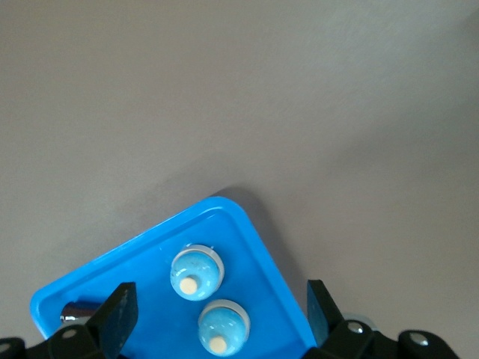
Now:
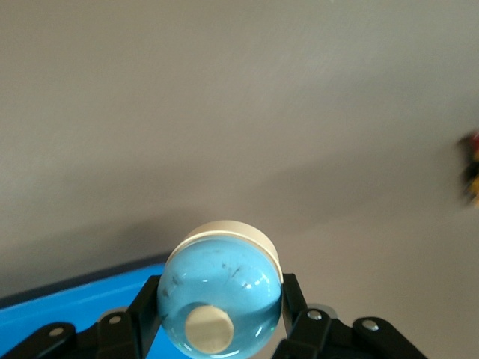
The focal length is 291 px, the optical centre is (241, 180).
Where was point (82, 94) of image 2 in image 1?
[129, 88]
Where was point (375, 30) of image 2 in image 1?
out of view
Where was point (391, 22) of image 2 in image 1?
out of view
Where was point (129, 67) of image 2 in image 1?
[153, 57]
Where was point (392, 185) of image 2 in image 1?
[413, 80]
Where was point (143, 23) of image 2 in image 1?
[154, 21]
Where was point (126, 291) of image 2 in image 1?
[194, 229]
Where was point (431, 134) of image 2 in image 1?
[446, 12]
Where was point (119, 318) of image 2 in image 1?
on the gripper
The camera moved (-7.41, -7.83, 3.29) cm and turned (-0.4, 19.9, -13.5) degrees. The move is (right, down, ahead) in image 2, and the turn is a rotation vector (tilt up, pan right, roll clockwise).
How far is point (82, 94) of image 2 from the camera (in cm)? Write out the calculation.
Match in image 1: (129, 88)
Lens distortion: small
Without the rotation = (129, 88) rotated by (0.4, -19.9, 13.5) degrees = (23, 23)
Disparity in y = 23 - 94 = -71 px
Pixels from centre = 23 - 180 = -157 px
Depth = (focal length · move down - pixels from centre · move ahead) / disparity = (291 · (-7.83) - (-157) · 3.29) / (-71) = (-2278.53 - (-516.53)) / (-71) = -1762 / (-71) = 24.8 cm
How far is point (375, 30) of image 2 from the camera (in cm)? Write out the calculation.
Match in image 1: out of view, so can't triangulate
Estimated depth ≈ 27.4 cm
